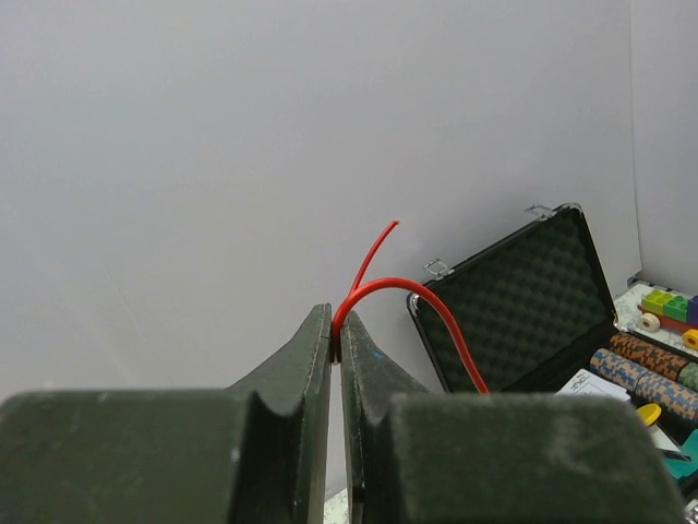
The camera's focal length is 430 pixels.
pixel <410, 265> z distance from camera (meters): 0.579
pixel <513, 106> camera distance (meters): 0.577
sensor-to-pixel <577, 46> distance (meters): 0.592
